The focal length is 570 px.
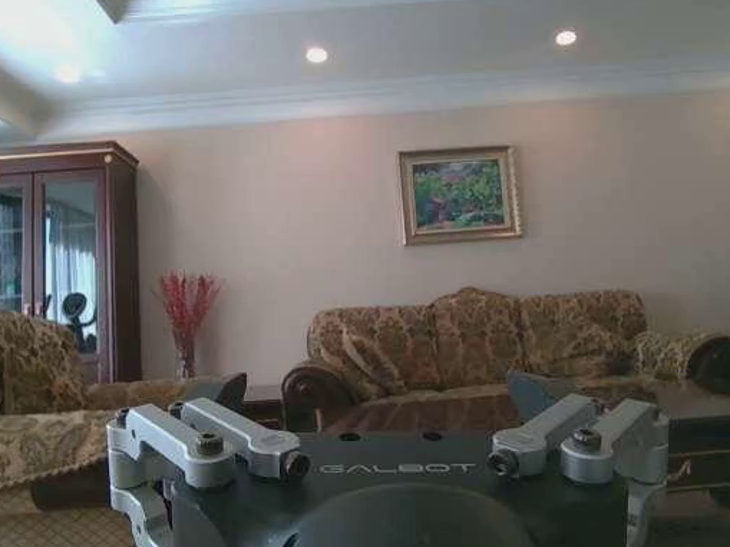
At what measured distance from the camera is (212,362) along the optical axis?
11.753 feet

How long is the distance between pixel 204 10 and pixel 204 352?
202.5 cm

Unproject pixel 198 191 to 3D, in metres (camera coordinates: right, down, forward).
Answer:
(-1.105, -0.547, 3.703)

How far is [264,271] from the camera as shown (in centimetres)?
366.5

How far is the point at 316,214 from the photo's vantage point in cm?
371.2

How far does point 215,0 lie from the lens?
2793 millimetres

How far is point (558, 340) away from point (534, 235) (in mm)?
789

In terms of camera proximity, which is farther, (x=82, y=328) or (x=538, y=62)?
(x=538, y=62)

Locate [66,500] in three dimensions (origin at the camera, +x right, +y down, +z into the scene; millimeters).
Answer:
(-667, 508, 1253)

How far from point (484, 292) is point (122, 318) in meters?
2.192

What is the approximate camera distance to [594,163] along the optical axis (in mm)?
3801

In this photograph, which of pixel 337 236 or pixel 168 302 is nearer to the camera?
pixel 168 302

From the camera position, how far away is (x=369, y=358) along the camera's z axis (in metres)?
2.866

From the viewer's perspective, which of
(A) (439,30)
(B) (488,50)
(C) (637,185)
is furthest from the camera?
(C) (637,185)

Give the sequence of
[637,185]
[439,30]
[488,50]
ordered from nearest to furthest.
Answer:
[439,30] < [488,50] < [637,185]

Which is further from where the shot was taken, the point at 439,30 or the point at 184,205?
the point at 184,205

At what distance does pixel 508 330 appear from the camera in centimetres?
338.3

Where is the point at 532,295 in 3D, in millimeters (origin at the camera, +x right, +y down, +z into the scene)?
(1083, 143, 3695)

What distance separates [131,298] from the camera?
3.463 meters

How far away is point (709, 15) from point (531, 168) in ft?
4.285

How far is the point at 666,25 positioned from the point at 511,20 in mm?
992

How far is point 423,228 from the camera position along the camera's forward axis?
371.8 centimetres

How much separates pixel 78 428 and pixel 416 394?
6.178 ft
